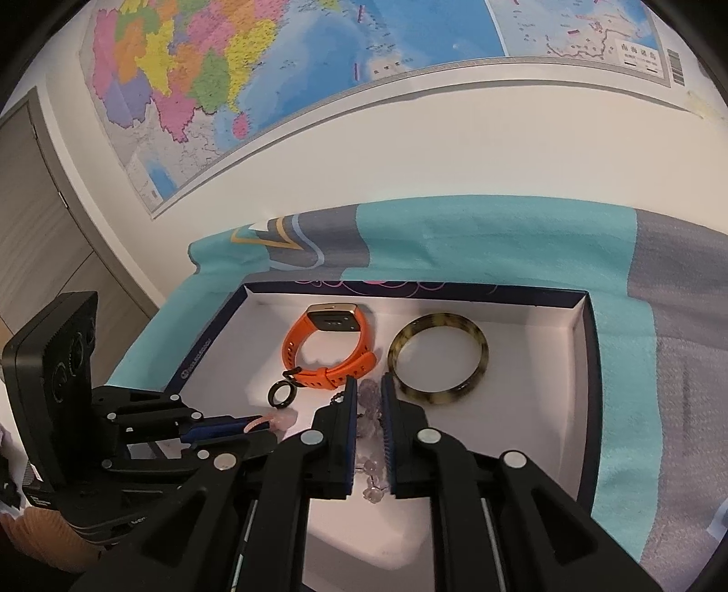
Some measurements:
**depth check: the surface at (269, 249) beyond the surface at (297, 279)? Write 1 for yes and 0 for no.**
1

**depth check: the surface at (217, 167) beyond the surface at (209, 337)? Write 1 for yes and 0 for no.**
1

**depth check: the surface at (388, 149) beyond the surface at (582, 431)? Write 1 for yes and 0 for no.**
1

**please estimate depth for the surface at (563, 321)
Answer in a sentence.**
The camera sees the surface at (563, 321) at a depth of 139 mm.

